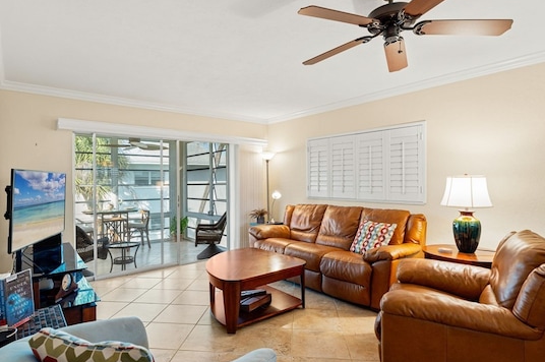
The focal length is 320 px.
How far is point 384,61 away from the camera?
3089 millimetres

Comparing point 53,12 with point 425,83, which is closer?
point 53,12

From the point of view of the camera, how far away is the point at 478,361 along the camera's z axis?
1729mm

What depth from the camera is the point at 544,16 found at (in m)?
2.33

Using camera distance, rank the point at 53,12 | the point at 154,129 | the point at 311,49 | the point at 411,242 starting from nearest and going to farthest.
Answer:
1. the point at 53,12
2. the point at 311,49
3. the point at 411,242
4. the point at 154,129

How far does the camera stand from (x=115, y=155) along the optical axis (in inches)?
171

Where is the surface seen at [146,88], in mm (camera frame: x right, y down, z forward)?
(-1525, -1117, 3808)

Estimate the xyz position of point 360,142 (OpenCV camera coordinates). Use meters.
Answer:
(1.20, -0.53, 4.43)

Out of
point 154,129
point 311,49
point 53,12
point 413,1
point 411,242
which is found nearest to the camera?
point 413,1

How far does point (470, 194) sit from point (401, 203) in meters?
1.12

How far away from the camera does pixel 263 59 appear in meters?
2.94

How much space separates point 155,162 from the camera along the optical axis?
4688 millimetres

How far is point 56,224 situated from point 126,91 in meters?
1.84

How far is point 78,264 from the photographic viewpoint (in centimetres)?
253

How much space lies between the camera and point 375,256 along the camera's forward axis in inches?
126

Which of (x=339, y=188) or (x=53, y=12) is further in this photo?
(x=339, y=188)

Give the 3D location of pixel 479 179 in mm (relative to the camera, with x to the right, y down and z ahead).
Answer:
(1864, -16, 2974)

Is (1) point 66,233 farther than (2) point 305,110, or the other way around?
(2) point 305,110

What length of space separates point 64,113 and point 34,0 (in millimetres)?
2249

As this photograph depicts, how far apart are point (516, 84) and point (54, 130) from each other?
5.03m

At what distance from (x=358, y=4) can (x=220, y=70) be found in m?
1.57

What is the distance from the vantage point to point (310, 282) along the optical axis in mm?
3745

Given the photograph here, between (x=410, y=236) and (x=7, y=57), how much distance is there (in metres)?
4.33
